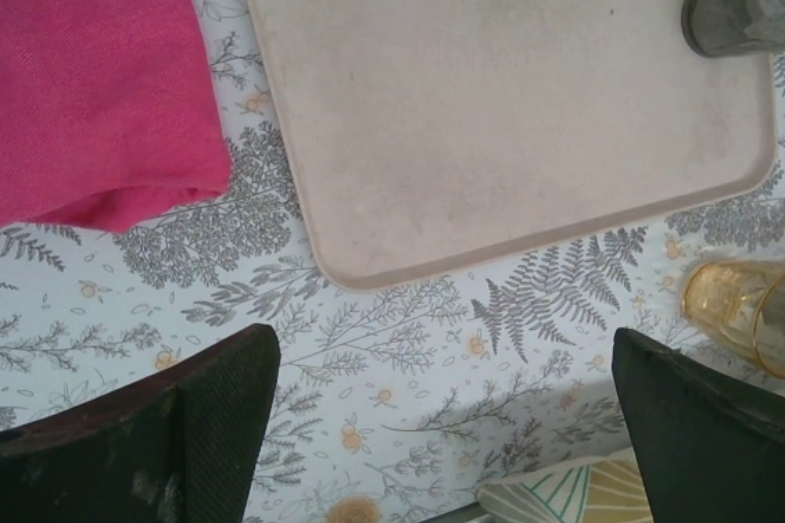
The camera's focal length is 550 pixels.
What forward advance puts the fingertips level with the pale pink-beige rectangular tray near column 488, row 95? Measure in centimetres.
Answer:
26.0 centimetres
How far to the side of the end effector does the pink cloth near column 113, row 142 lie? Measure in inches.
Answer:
left 7.2 inches
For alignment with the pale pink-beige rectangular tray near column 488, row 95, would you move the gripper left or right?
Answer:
right
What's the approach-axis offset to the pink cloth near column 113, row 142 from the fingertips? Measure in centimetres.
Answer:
16.2 centimetres
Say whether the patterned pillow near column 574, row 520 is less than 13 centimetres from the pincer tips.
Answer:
no
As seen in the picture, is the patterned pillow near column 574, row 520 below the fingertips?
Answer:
yes
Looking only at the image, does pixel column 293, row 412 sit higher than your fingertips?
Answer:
no
